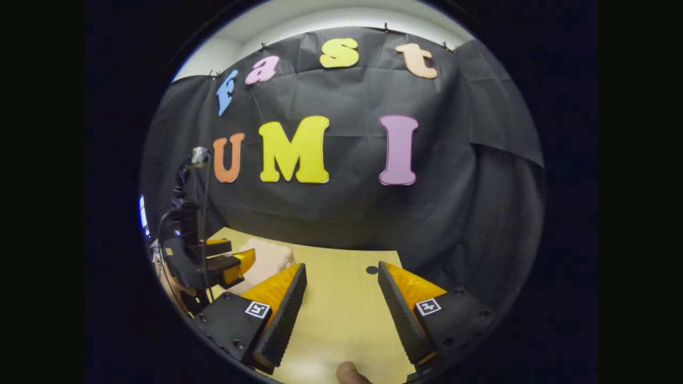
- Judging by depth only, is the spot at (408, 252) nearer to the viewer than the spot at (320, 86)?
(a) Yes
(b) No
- b
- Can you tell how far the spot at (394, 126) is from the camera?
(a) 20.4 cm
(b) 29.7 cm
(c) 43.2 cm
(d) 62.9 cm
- d
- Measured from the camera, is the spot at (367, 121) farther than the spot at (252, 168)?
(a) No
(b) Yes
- a
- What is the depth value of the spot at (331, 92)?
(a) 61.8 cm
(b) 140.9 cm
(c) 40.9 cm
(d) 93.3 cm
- a
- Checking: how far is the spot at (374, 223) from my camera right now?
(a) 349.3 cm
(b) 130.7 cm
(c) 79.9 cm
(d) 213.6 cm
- c
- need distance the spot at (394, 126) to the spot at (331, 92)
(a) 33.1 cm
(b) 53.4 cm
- a
